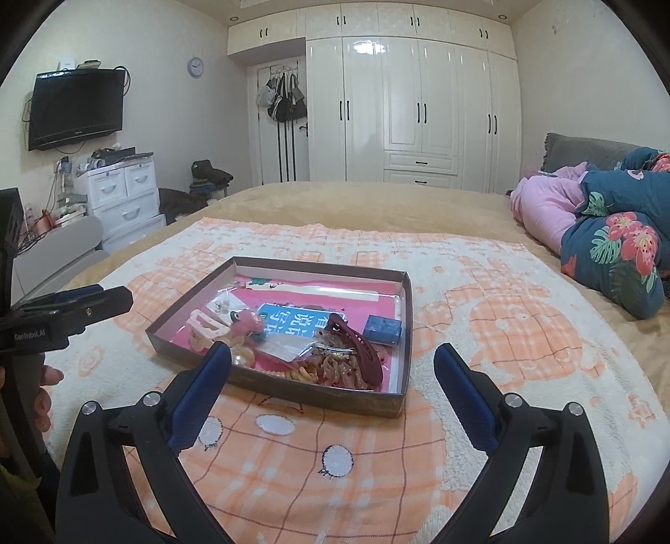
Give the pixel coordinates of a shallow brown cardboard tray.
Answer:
(404,322)

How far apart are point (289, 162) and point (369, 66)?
1.612 metres

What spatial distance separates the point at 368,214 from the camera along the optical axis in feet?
2.768

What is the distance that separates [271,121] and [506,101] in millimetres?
2877

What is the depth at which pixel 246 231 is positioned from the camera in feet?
2.243

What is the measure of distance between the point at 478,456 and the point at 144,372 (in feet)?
1.162

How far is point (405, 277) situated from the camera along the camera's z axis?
1.202 ft

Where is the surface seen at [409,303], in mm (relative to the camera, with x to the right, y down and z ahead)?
(97, 35, 311)

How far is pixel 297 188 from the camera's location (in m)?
1.415

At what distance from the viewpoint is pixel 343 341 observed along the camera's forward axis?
0.266m

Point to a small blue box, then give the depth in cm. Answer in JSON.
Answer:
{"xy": [382, 329], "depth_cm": 27.9}

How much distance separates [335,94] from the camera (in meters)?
2.187

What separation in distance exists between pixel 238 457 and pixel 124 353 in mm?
225

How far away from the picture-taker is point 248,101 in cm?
277.6

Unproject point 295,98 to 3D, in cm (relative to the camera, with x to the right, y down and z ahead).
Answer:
(-46.0, -220.2, 262.6)

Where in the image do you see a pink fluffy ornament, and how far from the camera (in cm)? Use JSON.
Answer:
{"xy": [247, 322], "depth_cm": 26.6}

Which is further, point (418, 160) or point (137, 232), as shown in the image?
point (418, 160)

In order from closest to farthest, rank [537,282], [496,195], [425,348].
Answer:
[425,348]
[537,282]
[496,195]

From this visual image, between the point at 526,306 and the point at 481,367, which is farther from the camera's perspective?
the point at 526,306

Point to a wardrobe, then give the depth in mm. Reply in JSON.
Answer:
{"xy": [418, 109], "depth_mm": 2097}

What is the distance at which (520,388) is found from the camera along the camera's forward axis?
0.660 ft
